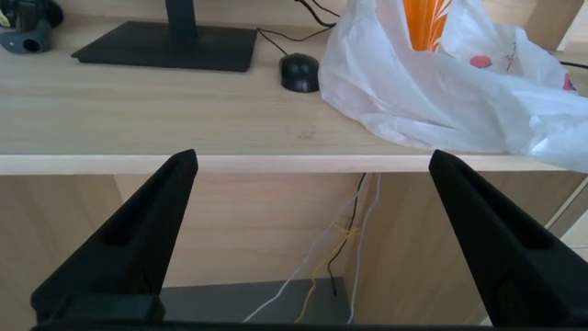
How far do you reckon point 197,68 is from the bag seen at 459,83? [centimeters] Answer in JSON. Answer: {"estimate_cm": 30.4}
Could you estimate how much farther the black mouse seen at 300,71 is from the camera than the bag seen at 459,83? [centimeters] Answer in JSON. Answer: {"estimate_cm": 13.6}
Which has the larger distance to the camera, point 182,130 or point 197,68? Answer in JSON. Answer: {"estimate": "point 197,68"}
Please report the distance between the lens and point 487,56. [centimeters] Answer in JSON. Answer: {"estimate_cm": 40.6}
In this picture, how far from the camera is point 565,83? [centimeters] Answer in JSON. Answer: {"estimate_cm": 33.8}
